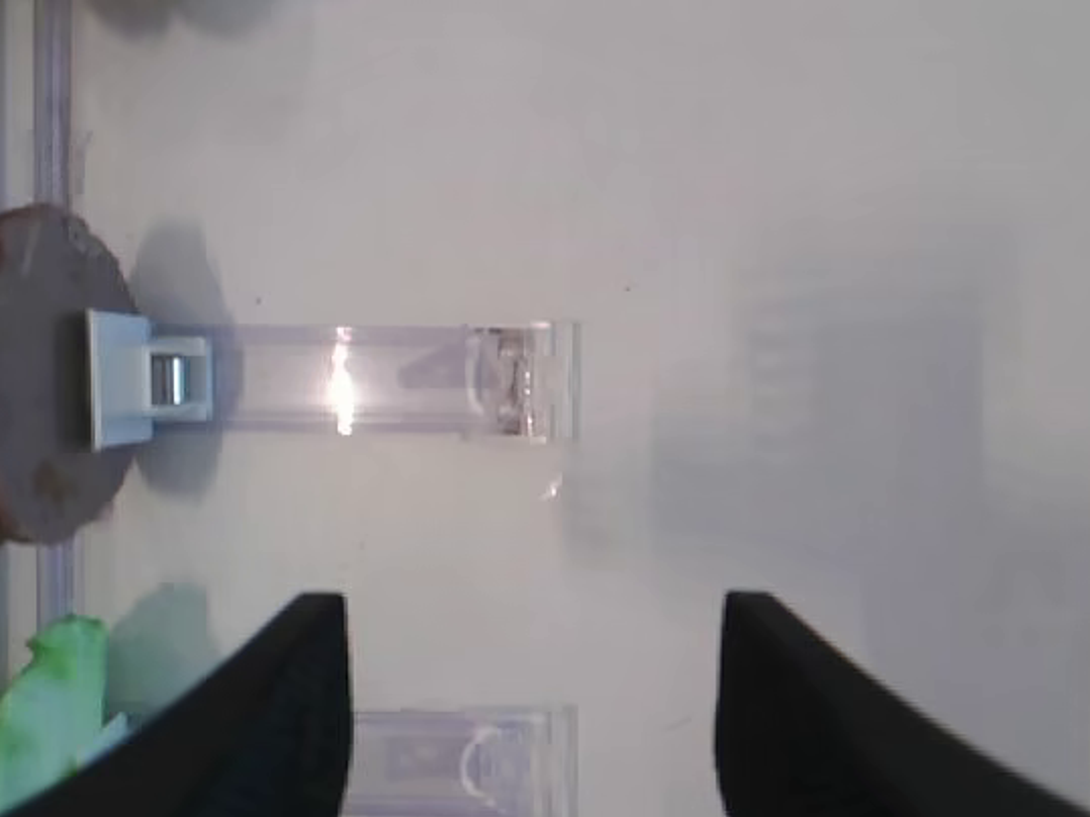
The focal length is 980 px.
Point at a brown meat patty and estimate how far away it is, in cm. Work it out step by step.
Pixel: (7, 375)
Opposite edges: (27, 207), (27, 540)
Span in the image = 540 - 207 = 333 px
Actual span ~ 8.6 cm
Distance = focal length * actual span / span in the image = 980 * 8.6 / 333 = 25.3 cm
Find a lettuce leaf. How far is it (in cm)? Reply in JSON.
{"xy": [45, 708], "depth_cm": 26.5}
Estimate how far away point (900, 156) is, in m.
0.31
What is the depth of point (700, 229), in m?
0.31
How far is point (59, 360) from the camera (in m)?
0.27
